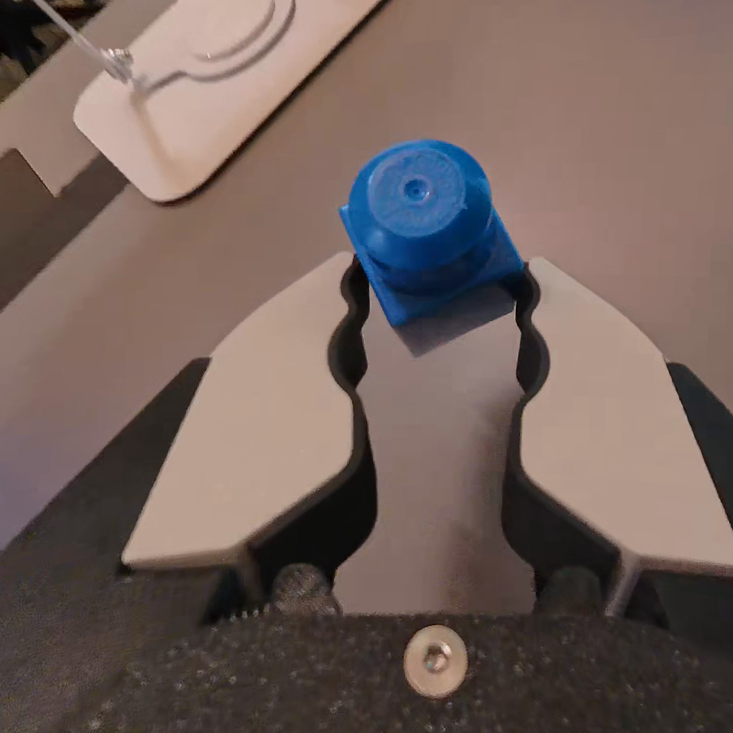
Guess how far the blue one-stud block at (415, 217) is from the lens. 0.089 metres from the camera.
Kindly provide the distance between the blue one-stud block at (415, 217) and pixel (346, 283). Just about 0.029 metres.
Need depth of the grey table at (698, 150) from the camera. It's about 0.175 metres away.
